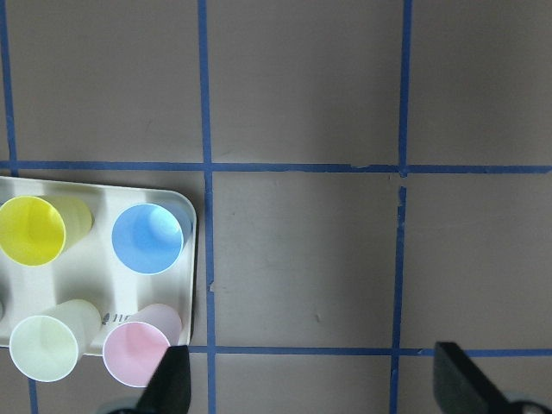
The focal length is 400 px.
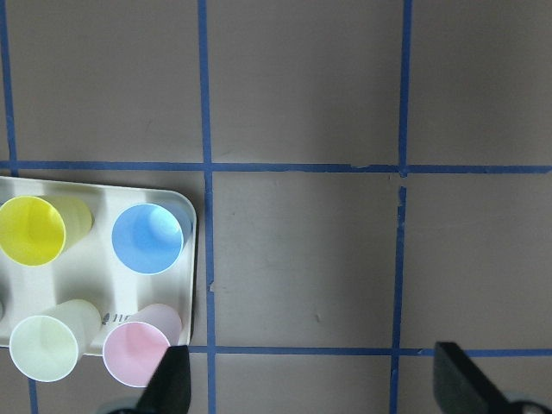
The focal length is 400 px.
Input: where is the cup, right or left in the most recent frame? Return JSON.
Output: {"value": "left"}
